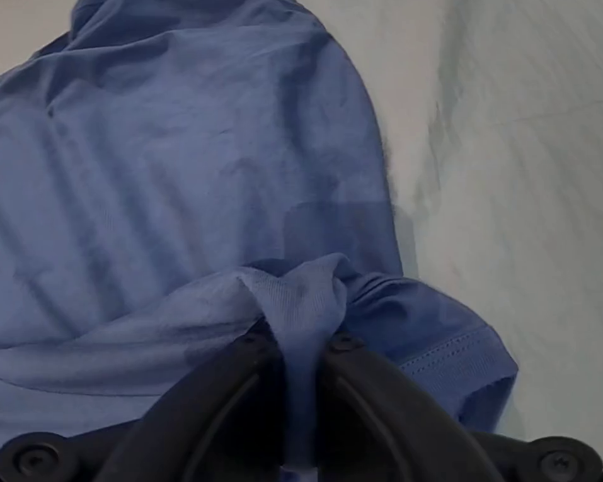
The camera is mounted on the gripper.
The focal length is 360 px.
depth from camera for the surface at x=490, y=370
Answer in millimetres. 121 mm
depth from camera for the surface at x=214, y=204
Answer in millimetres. 161 mm
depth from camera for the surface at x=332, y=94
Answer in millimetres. 175 mm
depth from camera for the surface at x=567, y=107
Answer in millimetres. 159 mm
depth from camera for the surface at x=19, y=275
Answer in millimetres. 164 mm
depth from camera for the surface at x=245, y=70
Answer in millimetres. 178 mm
